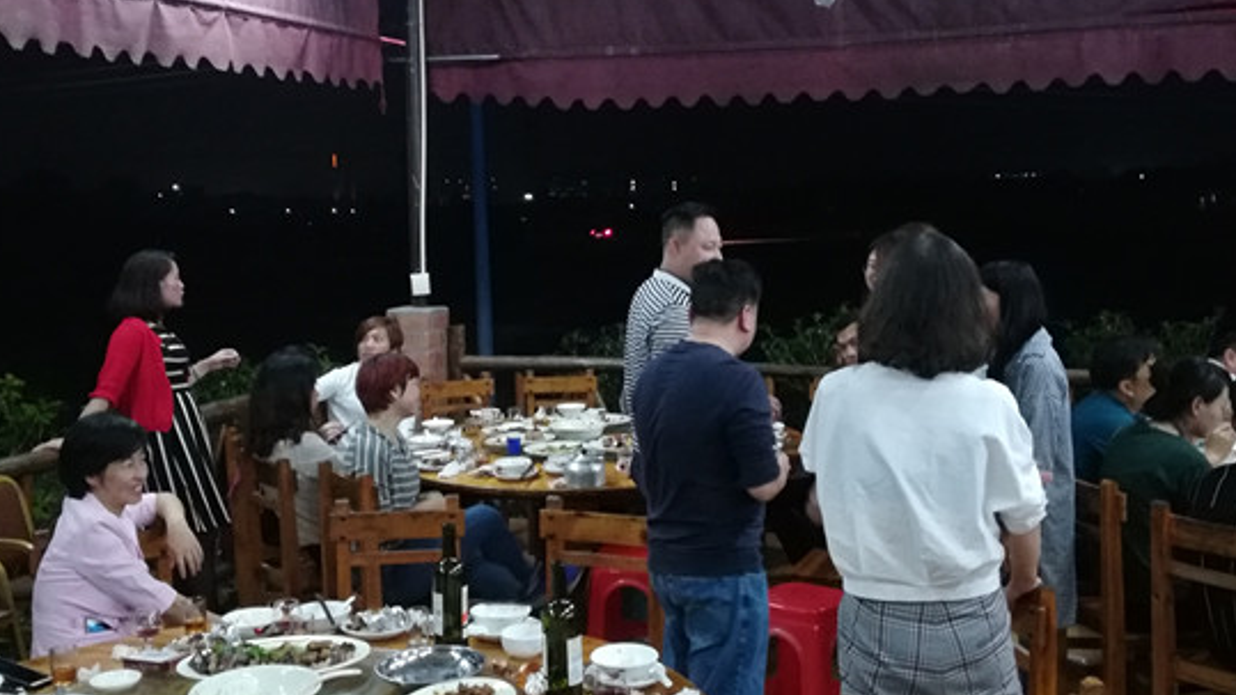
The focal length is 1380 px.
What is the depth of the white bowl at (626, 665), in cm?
294.8
